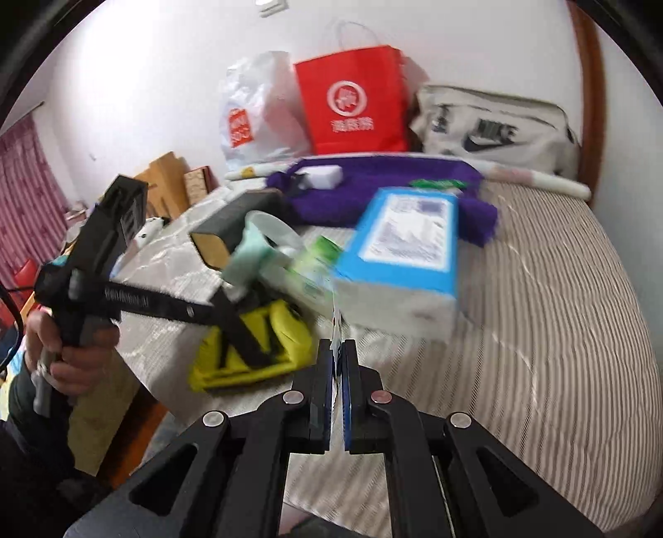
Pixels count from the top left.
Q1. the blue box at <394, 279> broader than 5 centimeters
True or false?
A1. true

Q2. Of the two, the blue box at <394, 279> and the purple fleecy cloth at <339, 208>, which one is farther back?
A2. purple fleecy cloth

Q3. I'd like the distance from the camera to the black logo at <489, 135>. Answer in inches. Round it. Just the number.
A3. 14

